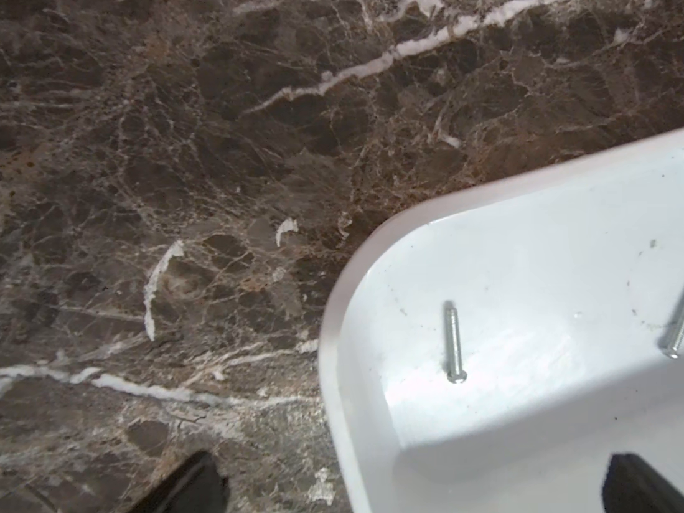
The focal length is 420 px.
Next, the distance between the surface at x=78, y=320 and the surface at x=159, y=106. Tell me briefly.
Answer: The 3D distance between the surface at x=78, y=320 and the surface at x=159, y=106 comes to 8.8cm.
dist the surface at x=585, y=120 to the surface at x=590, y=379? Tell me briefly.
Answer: The surface at x=585, y=120 and the surface at x=590, y=379 sit about 12.5cm from each other.
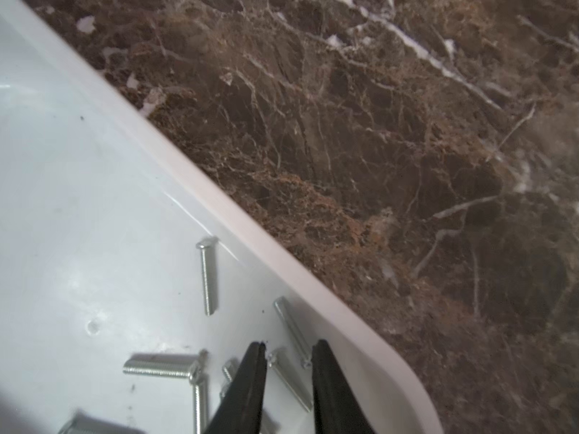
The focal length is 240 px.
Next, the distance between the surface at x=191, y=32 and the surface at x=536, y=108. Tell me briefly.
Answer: The 3D distance between the surface at x=191, y=32 and the surface at x=536, y=108 comes to 20.8cm.
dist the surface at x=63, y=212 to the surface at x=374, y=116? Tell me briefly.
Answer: The surface at x=63, y=212 and the surface at x=374, y=116 sit about 16.3cm from each other.
